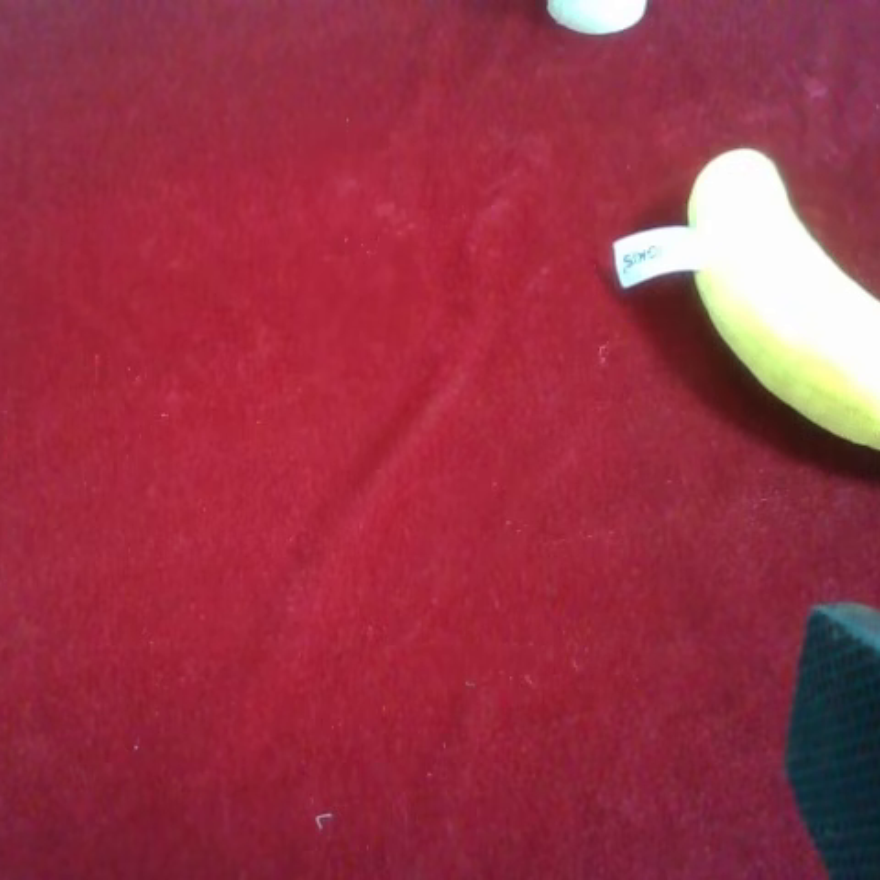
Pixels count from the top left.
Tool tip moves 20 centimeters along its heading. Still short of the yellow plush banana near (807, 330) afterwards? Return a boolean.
true
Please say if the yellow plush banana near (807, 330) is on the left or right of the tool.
right
